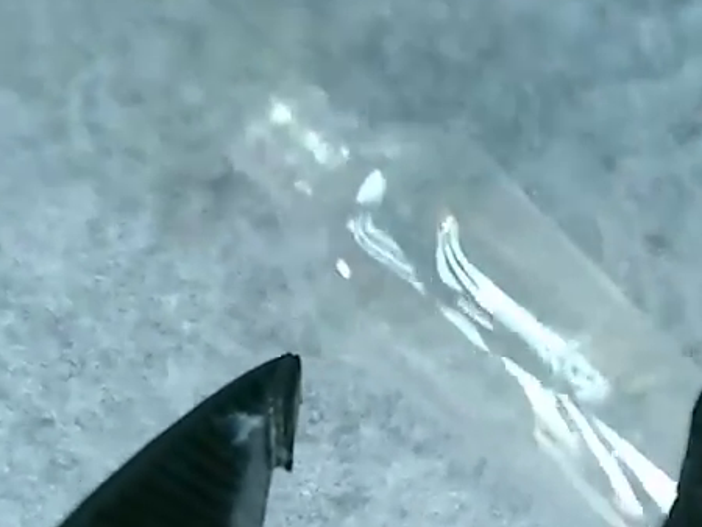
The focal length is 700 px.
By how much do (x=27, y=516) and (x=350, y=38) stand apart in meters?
0.160

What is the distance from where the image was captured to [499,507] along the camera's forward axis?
20.4cm

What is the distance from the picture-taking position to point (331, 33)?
0.411 ft

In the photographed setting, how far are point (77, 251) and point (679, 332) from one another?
0.139 m

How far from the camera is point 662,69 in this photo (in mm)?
129

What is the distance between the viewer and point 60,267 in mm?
154

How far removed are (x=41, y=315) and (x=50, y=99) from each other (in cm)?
5.3

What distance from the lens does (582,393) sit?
0.585ft

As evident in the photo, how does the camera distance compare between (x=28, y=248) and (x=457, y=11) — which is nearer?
(x=457, y=11)

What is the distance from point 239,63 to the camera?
128 millimetres

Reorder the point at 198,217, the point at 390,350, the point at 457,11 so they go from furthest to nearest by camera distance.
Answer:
the point at 390,350, the point at 198,217, the point at 457,11

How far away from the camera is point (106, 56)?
0.127 m

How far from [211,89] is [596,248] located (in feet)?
0.288

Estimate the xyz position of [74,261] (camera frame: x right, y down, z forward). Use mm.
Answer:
(-60, -1, 153)

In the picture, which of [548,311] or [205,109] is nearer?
[205,109]

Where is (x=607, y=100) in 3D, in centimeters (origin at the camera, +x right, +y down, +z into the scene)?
(4.9, -3.1, 13.3)

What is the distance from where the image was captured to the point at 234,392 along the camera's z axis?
10.9 cm

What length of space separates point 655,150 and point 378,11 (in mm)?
62

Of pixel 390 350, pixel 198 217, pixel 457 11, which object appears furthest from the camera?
pixel 390 350

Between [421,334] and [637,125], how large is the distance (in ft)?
0.217

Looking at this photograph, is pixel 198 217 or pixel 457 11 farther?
pixel 198 217

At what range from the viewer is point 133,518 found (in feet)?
0.282

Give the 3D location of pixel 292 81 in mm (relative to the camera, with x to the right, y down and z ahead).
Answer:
(-11, -34, 130)
